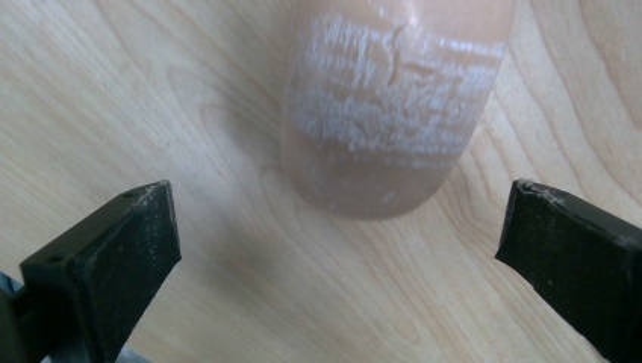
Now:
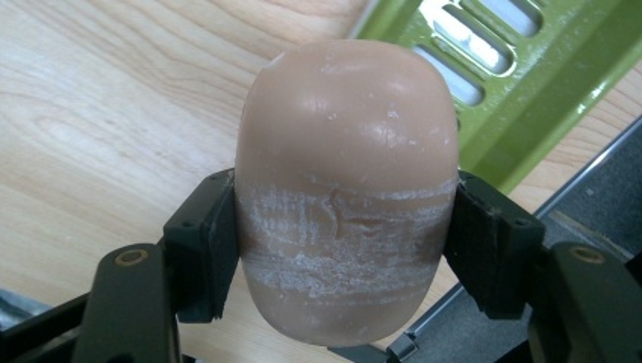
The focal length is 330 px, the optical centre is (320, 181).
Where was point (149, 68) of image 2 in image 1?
[461, 202]
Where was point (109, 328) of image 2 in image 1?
on the gripper
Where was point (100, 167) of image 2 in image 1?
[330, 267]
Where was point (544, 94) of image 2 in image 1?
out of view
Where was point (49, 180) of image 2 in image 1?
[260, 262]
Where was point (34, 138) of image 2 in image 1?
[278, 221]
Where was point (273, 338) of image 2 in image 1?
out of view
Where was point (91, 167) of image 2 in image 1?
[320, 264]
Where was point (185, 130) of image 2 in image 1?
[448, 263]
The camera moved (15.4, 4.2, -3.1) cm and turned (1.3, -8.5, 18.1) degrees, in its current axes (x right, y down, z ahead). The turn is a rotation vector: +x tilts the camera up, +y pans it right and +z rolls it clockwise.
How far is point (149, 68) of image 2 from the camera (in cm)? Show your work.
In image 1: (461, 202)
Lens distortion: small
With the camera's turn undone = (461, 202) rotated by (-1.3, 8.5, -18.1) degrees = (523, 155)
Parallax in x = 523 − 149 = 374 px
Pixels from centre = 523 − 320 = 203 px
Depth = (focal length × move right − pixels from centre × move ahead) ÷ parallax = (330 × 15.4 − 203 × (-3.1)) ÷ 374 = (5082 − (-629.3)) ÷ 374 = 5711.3 ÷ 374 = 15.3 cm
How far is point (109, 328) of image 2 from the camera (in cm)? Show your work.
In image 1: it moves with the camera, so can't triangulate
Estimated depth ≈ 5.0 cm
